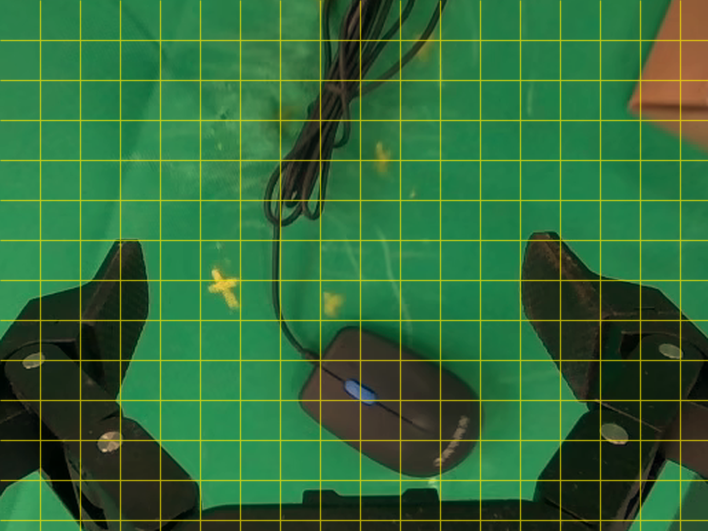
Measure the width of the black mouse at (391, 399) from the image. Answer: About 5.7 centimetres
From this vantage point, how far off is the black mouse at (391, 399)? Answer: About 28.9 centimetres
